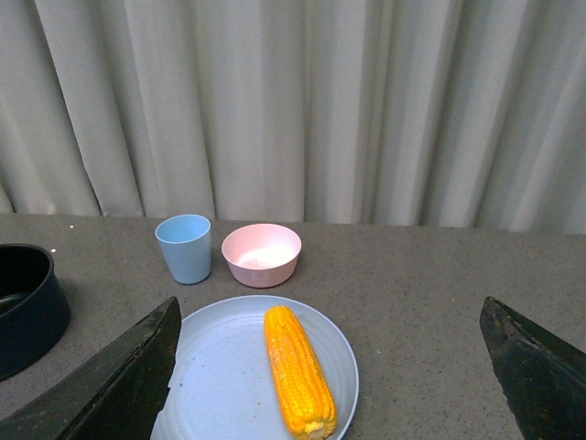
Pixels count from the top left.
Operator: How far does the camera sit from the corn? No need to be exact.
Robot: 327 mm
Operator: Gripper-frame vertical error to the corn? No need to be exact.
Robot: down 230 mm
